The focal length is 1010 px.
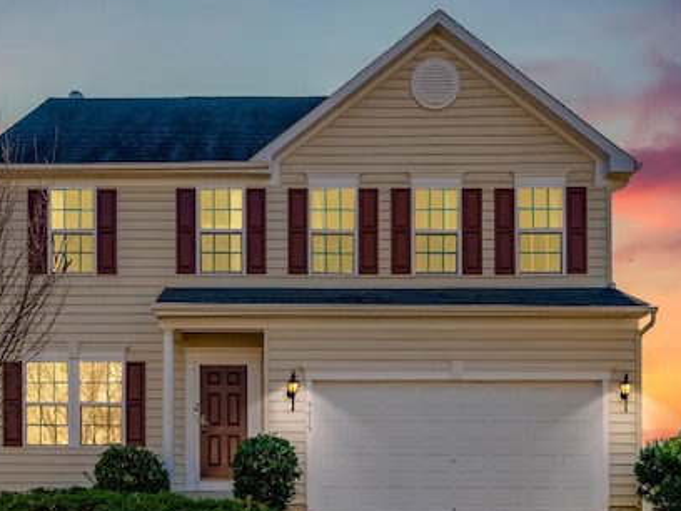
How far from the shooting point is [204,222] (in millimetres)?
18234

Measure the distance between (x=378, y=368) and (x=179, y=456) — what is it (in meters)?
3.94

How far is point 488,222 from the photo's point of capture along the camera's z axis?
1826 cm

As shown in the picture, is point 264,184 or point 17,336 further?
point 264,184

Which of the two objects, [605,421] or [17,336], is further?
[605,421]

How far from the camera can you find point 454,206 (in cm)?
1826

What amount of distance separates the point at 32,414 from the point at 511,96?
33.9 ft

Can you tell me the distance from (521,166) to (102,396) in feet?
28.2

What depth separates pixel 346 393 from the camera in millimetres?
17199

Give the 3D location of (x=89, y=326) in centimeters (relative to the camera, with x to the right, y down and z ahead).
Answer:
(-455, 128, 1803)

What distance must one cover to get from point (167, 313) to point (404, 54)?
6.22 m

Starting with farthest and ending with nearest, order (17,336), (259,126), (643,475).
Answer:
(259,126)
(643,475)
(17,336)

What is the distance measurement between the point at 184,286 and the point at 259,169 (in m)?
2.51

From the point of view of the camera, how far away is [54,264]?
17.9 metres

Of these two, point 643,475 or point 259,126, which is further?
point 259,126

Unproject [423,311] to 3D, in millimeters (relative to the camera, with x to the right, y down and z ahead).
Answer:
(1387, 941, 16986)

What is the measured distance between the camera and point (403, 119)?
18.2m

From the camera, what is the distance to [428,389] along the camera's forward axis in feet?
56.5

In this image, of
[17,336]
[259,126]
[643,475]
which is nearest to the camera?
[17,336]

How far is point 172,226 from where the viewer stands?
1822 cm

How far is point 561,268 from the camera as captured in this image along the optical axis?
18258 mm

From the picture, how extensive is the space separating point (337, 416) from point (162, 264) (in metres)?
4.22

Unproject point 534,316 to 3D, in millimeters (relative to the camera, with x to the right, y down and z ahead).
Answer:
(3279, 1030, 17132)
